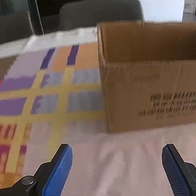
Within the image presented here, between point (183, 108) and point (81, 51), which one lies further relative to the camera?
point (81, 51)

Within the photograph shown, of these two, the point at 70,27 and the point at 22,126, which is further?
the point at 70,27

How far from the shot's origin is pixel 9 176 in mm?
264

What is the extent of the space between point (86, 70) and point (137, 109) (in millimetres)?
242

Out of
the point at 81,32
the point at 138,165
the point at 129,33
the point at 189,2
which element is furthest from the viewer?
the point at 189,2

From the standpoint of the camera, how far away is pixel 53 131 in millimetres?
328

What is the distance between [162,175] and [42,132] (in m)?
0.237

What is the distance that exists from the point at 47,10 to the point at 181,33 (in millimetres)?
3431

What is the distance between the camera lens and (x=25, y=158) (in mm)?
289

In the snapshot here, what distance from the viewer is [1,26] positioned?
0.764m

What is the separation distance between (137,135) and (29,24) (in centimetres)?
77.8

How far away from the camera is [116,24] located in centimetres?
30.1

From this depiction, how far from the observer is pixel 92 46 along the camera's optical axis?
0.558 metres

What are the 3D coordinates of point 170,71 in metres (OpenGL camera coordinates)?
(0.093, 0.034, -0.207)

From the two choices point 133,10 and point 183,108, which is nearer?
point 183,108

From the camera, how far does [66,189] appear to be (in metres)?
0.242

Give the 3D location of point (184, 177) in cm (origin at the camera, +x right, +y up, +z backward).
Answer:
(4.3, -4.0, -7.2)

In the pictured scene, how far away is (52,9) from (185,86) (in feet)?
11.465

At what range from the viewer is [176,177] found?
0.080m

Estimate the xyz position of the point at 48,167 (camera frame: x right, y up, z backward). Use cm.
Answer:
(-2.8, -3.8, -8.7)

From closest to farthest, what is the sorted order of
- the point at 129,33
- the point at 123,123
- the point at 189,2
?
the point at 123,123
the point at 129,33
the point at 189,2

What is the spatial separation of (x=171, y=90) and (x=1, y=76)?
20.15 inches

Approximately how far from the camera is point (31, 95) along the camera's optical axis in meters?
0.416
